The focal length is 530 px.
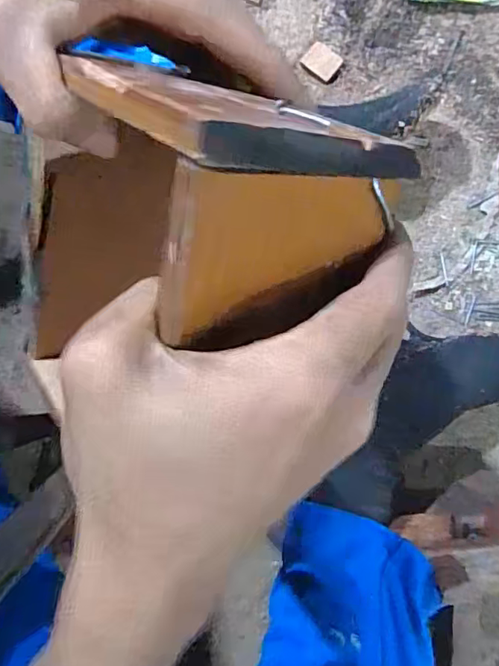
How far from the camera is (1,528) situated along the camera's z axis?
0.351 metres

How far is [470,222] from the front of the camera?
49.4 cm

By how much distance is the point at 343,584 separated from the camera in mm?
388

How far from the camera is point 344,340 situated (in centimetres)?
16.0

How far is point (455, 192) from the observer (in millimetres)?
499

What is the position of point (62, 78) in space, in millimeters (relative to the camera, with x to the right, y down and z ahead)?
(-62, -88, 189)

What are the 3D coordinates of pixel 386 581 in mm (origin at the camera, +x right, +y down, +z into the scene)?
(105, 181, 392)

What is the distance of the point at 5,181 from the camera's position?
57.3 centimetres

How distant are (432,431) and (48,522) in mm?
280

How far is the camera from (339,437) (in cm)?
16.6

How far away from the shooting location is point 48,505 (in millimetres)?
360

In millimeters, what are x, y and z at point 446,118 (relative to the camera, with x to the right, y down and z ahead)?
(204, -221, 511)

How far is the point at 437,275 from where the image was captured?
492 mm
